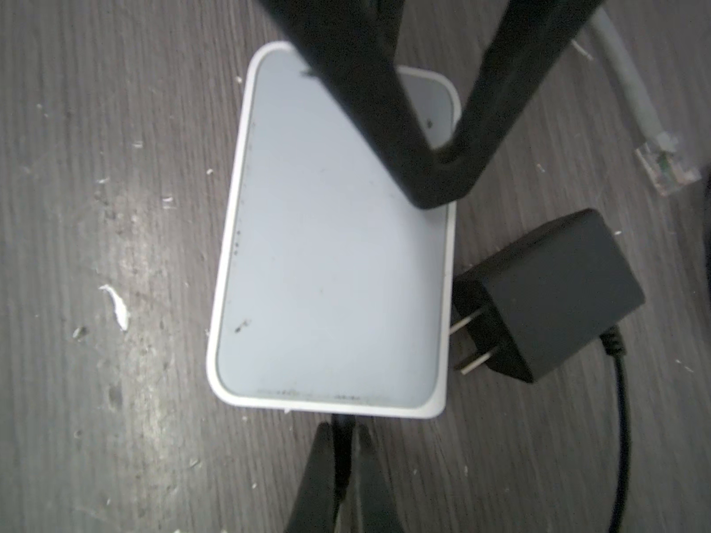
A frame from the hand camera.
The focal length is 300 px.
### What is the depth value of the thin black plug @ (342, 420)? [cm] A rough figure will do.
Maybe 9 cm.

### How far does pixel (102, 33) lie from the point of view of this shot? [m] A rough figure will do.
Roughly 0.11 m from the viewpoint.

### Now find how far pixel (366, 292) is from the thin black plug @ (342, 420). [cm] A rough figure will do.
That's roughly 4 cm.

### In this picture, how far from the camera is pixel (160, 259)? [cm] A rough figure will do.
Around 10 cm.

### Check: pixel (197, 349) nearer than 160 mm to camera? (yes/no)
Yes

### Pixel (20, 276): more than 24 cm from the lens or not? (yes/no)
No

